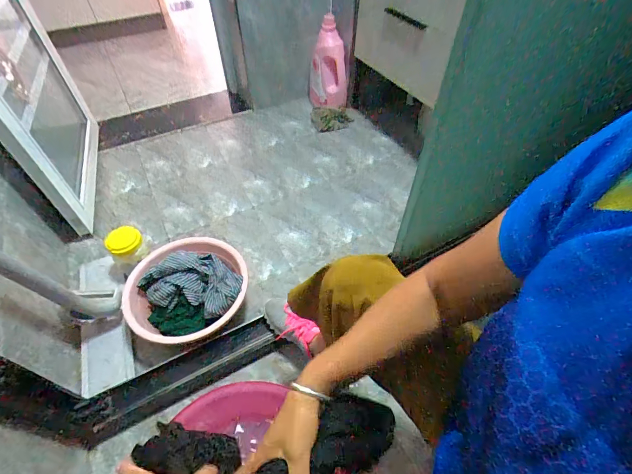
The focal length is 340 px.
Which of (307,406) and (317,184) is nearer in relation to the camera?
(307,406)

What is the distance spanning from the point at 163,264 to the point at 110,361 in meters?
0.277

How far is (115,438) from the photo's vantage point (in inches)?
29.30

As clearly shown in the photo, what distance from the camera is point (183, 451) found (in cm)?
43.4

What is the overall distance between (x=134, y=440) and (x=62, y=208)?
700 millimetres

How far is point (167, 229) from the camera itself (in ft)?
3.755

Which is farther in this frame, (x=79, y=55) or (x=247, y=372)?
(x=79, y=55)

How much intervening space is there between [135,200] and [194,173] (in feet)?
0.738

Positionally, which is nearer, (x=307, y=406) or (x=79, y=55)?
(x=307, y=406)

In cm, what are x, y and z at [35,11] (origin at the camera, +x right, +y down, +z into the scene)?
(-95.5, -76.7, 114.4)

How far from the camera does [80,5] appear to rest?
112.7 centimetres

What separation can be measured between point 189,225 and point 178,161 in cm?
30.0

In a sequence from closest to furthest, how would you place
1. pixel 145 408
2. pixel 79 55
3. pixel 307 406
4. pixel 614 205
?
1. pixel 614 205
2. pixel 307 406
3. pixel 145 408
4. pixel 79 55

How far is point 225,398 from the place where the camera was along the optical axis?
691 millimetres

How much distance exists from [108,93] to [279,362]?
1.459m

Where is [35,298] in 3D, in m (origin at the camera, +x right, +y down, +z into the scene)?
(-0.628, 0.138, 0.751)

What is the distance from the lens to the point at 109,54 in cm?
136.5

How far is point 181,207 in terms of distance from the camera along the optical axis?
1189 millimetres

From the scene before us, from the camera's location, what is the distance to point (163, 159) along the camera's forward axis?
1.326m

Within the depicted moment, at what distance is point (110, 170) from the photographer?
122.8cm

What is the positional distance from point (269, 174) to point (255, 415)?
0.844 meters

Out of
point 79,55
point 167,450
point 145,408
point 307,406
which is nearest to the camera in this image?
point 307,406

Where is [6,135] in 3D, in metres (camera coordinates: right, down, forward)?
(-0.765, -0.250, 0.829)
